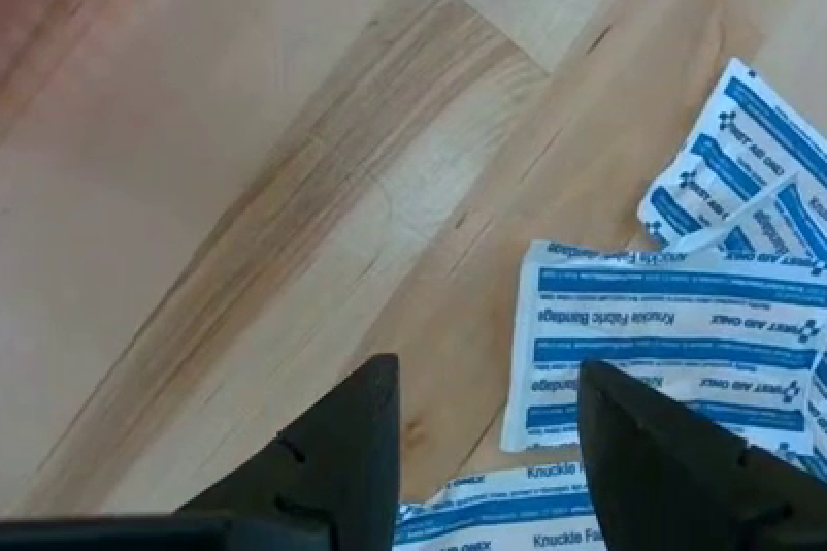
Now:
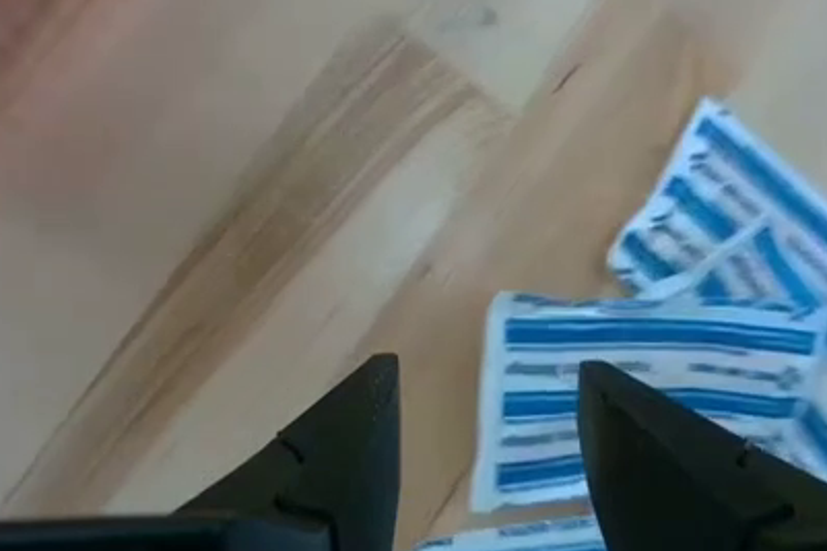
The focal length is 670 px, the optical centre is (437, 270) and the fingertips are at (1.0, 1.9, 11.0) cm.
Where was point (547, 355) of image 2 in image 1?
[577, 304]
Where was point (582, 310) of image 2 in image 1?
[612, 261]
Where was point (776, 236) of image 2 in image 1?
[799, 194]
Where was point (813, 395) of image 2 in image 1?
out of view
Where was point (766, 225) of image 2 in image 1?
[790, 184]
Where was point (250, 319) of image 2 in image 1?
[295, 263]
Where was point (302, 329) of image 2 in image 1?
[345, 273]
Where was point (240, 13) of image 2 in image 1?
out of view
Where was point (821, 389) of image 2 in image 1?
out of view
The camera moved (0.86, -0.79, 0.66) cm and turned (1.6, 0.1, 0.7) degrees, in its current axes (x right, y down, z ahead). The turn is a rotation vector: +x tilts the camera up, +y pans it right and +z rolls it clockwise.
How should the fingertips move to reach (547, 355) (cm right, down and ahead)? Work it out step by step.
In image 1: (577, 304)
Lens distortion: small
Without the rotation = (577, 304) rotated by (-1.6, -0.1, -0.7) degrees = (577, 321)
Parallax in y = 321 - 355 = -34 px
Pixels from centre = 321 - 270 = 51 px
Depth = (focal length * move down - pixels from centre * move ahead) / parallax = (670 * (-0.79) - 51 * 0.66) / (-34) = (-529.3 - 33.66) / (-34) = -562.96 / (-34) = 16.6 cm
Right of the camera = (x - centre x) * depth / focal length = (547 - 437) * 16.6 / 670 = 2.7 cm
Down from the camera = (y - centre y) * depth / focal length = (355 - 270) * 16.6 / 670 = 2.1 cm
From the fingertips = (right, down, depth) - fingertips = (2.7, 2.1, 16.6) - (1.0, 1.9, 11.0) = (1.7, 0.2, 5.6) cm
Would closing now pinch that exact spot? no
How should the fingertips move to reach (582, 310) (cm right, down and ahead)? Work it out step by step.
In image 1: (612, 261)
Lens distortion: small
Without the rotation = (612, 261) rotated by (-1.6, -0.1, -0.7) degrees = (611, 278)
Parallax in y = 278 - 310 = -32 px
Pixels from centre = 278 - 270 = 8 px
Depth = (focal length * move down - pixels from centre * move ahead) / parallax = (670 * (-0.79) - 8 * 0.66) / (-32) = (-529.3 - 5.28) / (-32) = -534.58 / (-32) = 16.7 cm
Right of the camera = (x - centre x) * depth / focal length = (582 - 437) * 16.7 / 670 = 3.6 cm
Down from the camera = (y - centre y) * depth / focal length = (310 - 270) * 16.7 / 670 = 1.0 cm
From the fingertips = (right, down, depth) - fingertips = (3.6, 1.0, 16.7) - (1.0, 1.9, 11.0) = (2.6, -0.9, 5.7) cm
Would closing now pinch that exact spot? no
